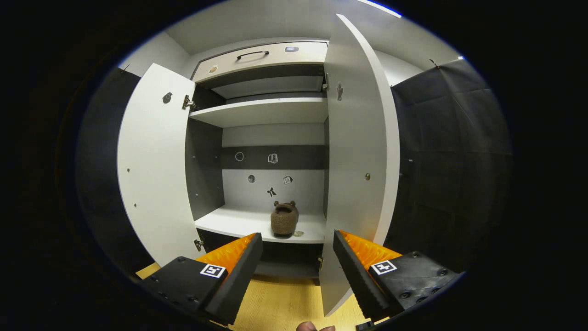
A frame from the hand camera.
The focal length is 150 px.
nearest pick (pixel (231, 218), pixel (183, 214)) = pixel (183, 214)
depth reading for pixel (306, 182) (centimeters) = 66.9
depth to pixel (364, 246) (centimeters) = 10.0
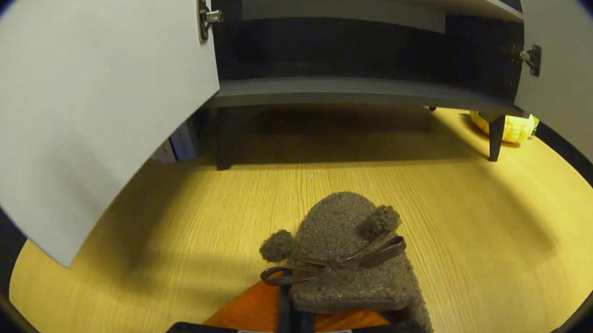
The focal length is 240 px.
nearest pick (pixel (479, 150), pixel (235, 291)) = pixel (235, 291)
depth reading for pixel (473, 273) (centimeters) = 16.7
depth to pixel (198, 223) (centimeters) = 25.1
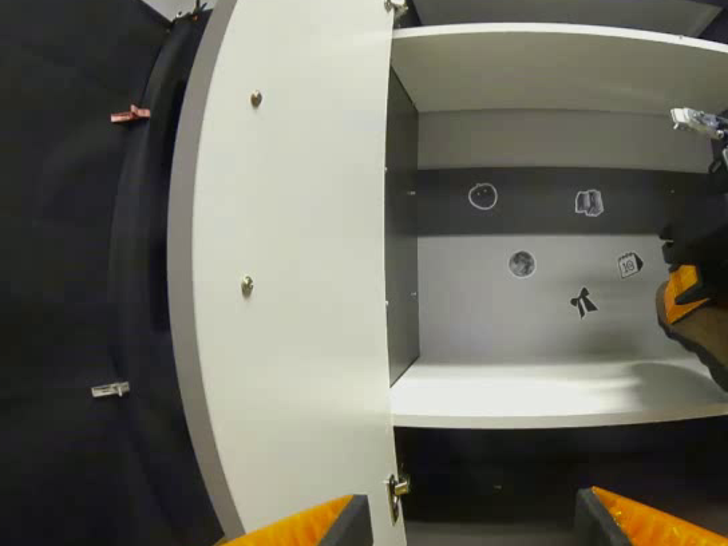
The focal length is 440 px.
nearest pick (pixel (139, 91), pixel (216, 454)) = pixel (216, 454)
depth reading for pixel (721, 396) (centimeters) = 29.9
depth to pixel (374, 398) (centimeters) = 35.1
